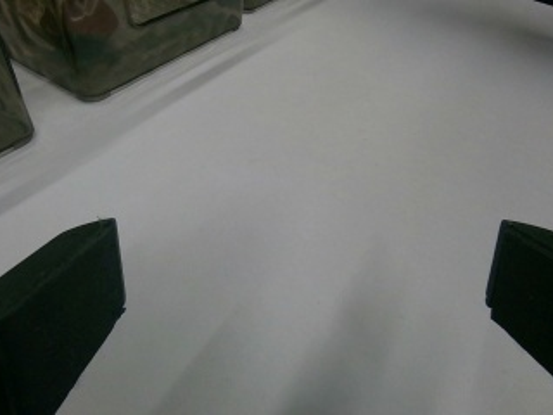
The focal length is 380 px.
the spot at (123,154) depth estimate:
189 millimetres.
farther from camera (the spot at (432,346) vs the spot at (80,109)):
The spot at (80,109).
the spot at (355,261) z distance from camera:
165 millimetres.
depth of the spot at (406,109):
258 millimetres.
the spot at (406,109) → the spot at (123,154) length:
185 millimetres.
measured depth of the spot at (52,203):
162 millimetres.
